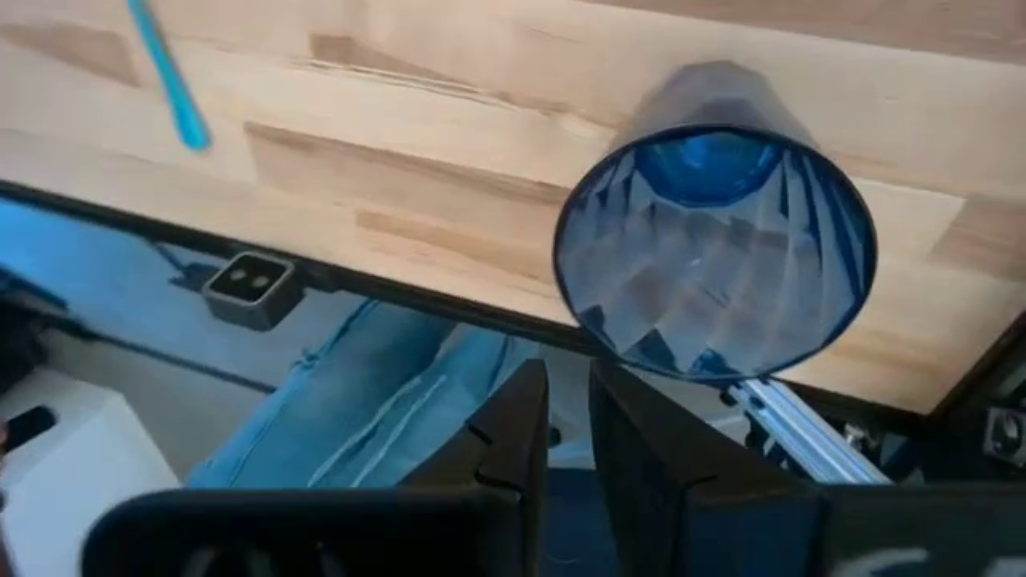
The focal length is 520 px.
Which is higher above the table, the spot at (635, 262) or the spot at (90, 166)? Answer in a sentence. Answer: The spot at (635, 262) is higher.
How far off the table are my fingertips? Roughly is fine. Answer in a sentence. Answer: The tips are 0.17 meters up.
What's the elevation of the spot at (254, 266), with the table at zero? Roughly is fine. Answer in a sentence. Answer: It's 0.02 meters up.
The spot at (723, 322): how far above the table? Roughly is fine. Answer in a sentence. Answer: Its height is 0.09 meters.
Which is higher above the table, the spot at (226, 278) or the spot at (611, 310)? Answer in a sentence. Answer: It's the spot at (611, 310).
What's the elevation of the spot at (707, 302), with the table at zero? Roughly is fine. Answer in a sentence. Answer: It's 0.08 meters up.
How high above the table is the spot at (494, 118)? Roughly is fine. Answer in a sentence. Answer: Its height is 0.00 meters.
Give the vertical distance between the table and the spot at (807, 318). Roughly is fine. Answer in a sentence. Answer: Its height is 0.11 meters.
